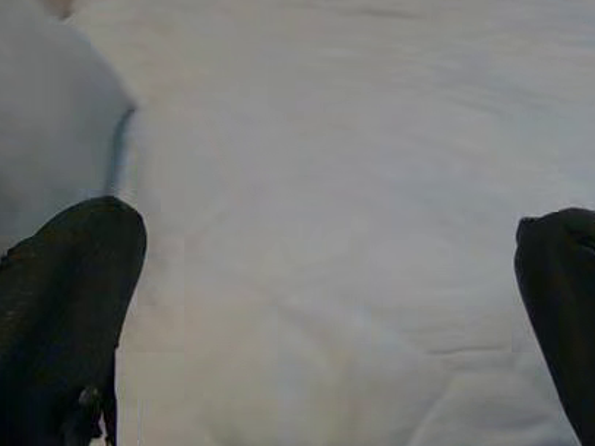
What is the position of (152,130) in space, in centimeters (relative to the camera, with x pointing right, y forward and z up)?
(-14.3, 58.6, 9.1)

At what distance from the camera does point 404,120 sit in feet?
1.837

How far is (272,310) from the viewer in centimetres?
38.3

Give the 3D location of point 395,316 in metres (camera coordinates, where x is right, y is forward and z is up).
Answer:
(0.060, 0.377, -0.058)

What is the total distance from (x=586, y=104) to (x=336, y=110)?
231mm

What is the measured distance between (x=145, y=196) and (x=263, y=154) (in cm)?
11.0

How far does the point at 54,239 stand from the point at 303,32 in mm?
753

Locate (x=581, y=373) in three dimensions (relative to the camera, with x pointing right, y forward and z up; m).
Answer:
(0.038, 0.082, -0.020)

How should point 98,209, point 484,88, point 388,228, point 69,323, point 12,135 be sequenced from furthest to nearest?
point 484,88
point 388,228
point 12,135
point 98,209
point 69,323

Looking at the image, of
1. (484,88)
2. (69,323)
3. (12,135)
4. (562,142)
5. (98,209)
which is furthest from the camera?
(484,88)

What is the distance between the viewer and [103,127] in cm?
47.9

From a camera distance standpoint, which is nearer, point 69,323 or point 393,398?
point 69,323

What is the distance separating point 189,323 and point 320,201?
0.475 feet

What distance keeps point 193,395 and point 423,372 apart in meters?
0.134

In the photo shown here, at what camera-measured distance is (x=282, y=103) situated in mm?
610

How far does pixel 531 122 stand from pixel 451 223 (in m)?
0.169

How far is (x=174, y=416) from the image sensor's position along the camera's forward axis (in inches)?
13.46

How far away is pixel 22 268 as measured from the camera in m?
0.074

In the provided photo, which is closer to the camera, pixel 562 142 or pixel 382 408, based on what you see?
pixel 382 408

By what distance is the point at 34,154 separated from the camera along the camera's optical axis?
13.39 inches

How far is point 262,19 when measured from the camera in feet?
2.757

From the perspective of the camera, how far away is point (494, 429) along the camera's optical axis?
348 mm

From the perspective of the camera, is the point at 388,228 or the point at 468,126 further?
the point at 468,126
